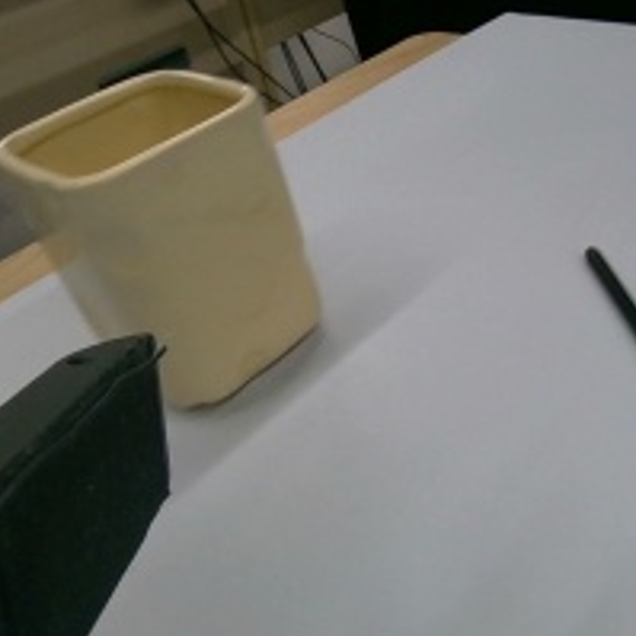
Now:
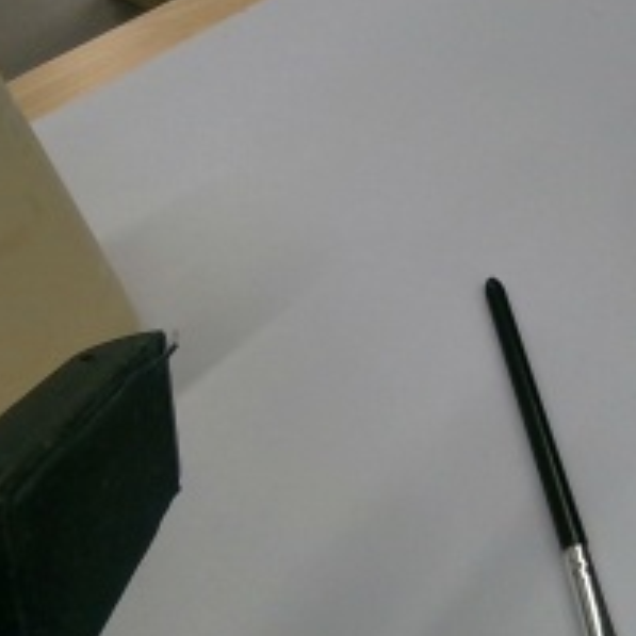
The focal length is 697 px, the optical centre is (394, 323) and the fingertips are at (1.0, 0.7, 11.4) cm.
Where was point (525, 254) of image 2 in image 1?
[608, 232]
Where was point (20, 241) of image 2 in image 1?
[263, 213]
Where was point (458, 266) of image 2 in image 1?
[557, 245]
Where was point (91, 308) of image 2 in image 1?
[296, 282]
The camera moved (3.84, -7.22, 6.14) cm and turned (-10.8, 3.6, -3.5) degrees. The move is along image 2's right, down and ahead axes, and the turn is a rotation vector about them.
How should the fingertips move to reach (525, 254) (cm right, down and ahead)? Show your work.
In image 1: (608, 232)
Lens distortion: small
Without the rotation = (608, 232) rotated by (10.8, -3.6, 3.5) degrees = (578, 109)
Shift in y = 109 − 254 = -145 px
Pixels from centre = 109 − 323 = -214 px
Depth = (focal length × move down − pixels from centre × move ahead) / shift = (697 × (-7.22) − (-214) × 6.14) / (-145) = (-5032.34 − (-1313.96)) / (-145) = -3718.38 / (-145) = 25.6 cm
Right of the camera = (x − centre x) × depth / focal length = (525 − 394) × 25.6 / 697 = 4.8 cm
Down from the camera = (y − centre y) × depth / focal length = (254 − 323) × 25.6 / 697 = -2.5 cm
Offset = (right, down, depth) − fingertips = (4.8, -2.5, 25.6) − (1.0, 0.7, 11.4) = (3.8, -3.2, 14.2) cm
Between the fingers? no
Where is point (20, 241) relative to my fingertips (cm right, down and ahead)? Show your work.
In image 1: (263, 213)
Lens distortion: small
Without the rotation = (263, 213) rotated by (10.8, -3.6, 3.5) degrees = (221, 60)
Shift in x = 221 − 20 = 201 px
Pixels from centre = 221 − 394 = -173 px
Depth = (focal length × move right − pixels from centre × move ahead) / shift = (697 × 3.84 − (-173) × 6.14) / 201 = (2676.48 − (-1062.22)) / 201 = 3738.7 / 201 = 18.6 cm
Right of the camera = (x − centre x) × depth / focal length = (20 − 394) × 18.6 / 697 = -10.0 cm
Down from the camera = (y − centre y) × depth / focal length = (241 − 323) × 18.6 / 697 = -2.2 cm
Offset = (right, down, depth) − fingertips = (-10.0, -2.2, 18.6) − (1.0, 0.7, 11.4) = (-11.0, -2.9, 7.2) cm
Between the fingers? no
